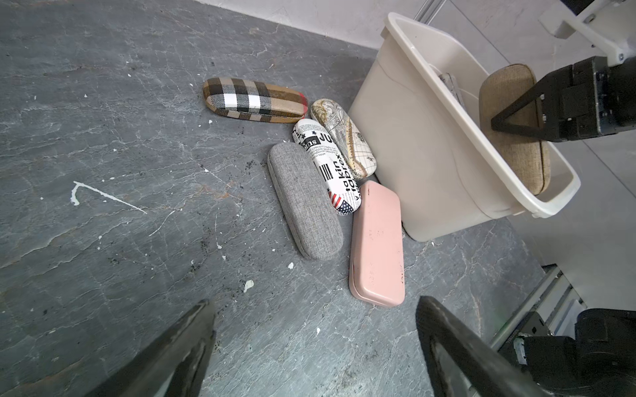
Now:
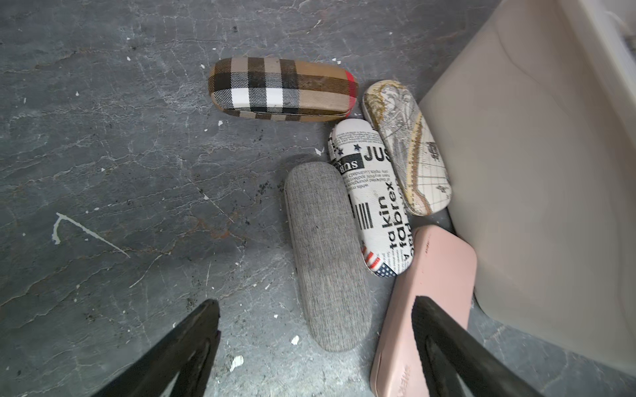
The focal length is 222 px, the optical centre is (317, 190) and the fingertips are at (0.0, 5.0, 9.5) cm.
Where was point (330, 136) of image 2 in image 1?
[294, 129]
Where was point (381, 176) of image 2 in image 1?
[332, 150]
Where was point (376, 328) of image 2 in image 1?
[346, 253]
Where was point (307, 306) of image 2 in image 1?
[298, 230]
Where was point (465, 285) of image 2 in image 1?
[395, 216]
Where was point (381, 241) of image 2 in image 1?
[340, 186]
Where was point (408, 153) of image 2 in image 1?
[346, 138]
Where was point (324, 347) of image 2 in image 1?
[315, 256]
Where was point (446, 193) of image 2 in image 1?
[373, 161]
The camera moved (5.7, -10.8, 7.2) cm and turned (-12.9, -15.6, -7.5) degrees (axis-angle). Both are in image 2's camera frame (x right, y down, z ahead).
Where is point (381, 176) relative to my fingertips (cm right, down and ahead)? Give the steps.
In image 1: (332, 150)
Lens distortion: small
With the camera's turn undone = (332, 150) rotated by (12.9, 15.6, 7.5) degrees = (409, 98)
Disparity in y = 98 - 176 = -78 px
Pixels from centre = 98 - 190 = -92 px
Depth = (focal length × move down - pixels from centre × move ahead) / disparity = (222 × (-10.8) - (-92) × 7.2) / (-78) = (-2397.6 - (-662.4)) / (-78) = -1735.2 / (-78) = 22.2 cm
Right of the camera ≈ 6.4 cm
Down from the camera ≈ -1.2 cm
From the fingertips = (right, down, depth) - fingertips = (6.4, -1.2, 22.2) - (0.0, 5.0, 9.5) = (6.4, -6.2, 12.7) cm
Between the fingers? no
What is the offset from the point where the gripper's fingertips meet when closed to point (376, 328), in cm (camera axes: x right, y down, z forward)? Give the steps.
In image 1: (346, 253)
Lens distortion: small
With the camera's turn undone = (346, 253) rotated by (12.9, 15.6, 7.5) degrees = (403, 211)
Disparity in y = 211 - 328 = -117 px
Pixels from centre = 211 - 190 = 21 px
Depth = (focal length × move down - pixels from centre × move ahead) / disparity = (222 × (-10.8) - 21 × 7.2) / (-117) = (-2397.6 - 151.2) / (-117) = -2548.8 / (-117) = 21.8 cm
Right of the camera ≈ 5.9 cm
Down from the camera ≈ 12.8 cm
From the fingertips = (right, down, depth) - fingertips = (5.9, 12.8, 21.8) - (0.0, 5.0, 9.5) = (5.9, 7.8, 12.3) cm
Between the fingers? no
